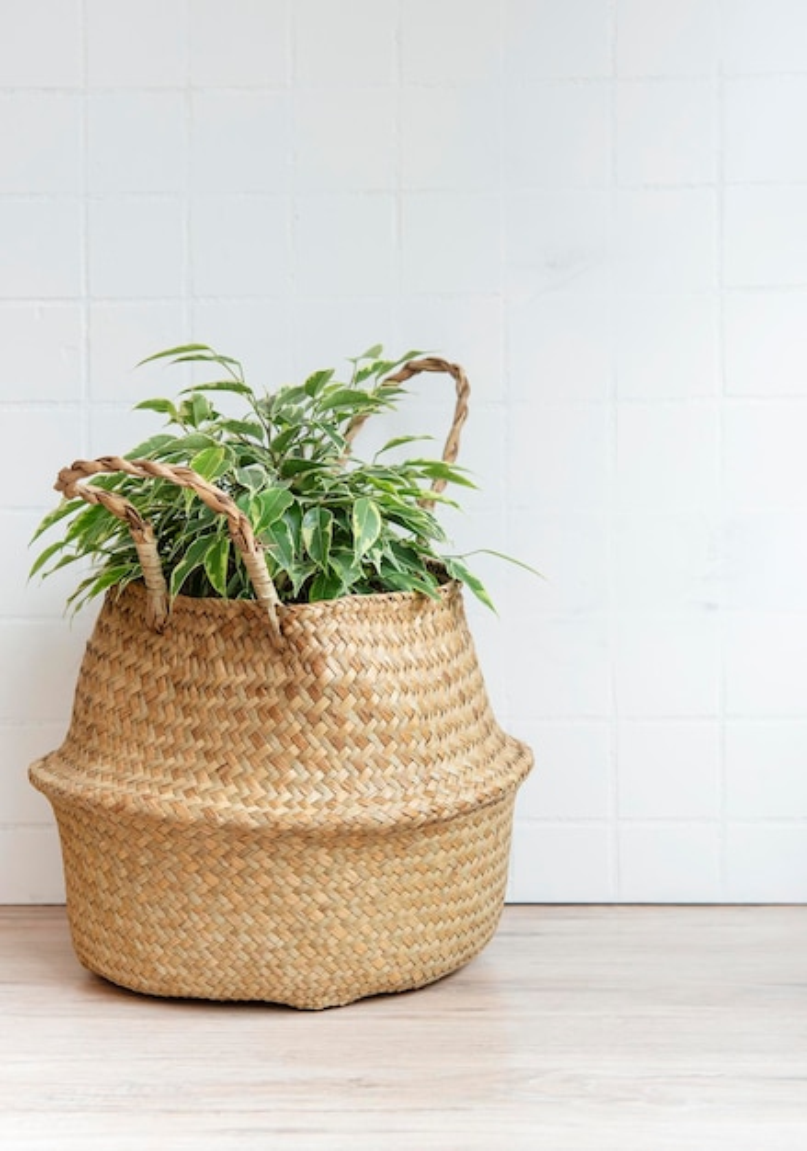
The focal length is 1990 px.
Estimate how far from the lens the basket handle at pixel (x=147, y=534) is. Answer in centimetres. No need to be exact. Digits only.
114

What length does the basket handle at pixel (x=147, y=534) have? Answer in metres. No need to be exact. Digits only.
0.14

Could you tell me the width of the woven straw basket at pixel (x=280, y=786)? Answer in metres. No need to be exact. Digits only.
0.36

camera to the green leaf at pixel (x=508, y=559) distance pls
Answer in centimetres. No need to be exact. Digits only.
129

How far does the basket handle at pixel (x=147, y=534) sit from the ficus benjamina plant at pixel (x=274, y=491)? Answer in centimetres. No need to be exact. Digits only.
8

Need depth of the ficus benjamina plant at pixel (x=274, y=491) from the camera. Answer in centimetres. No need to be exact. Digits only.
114

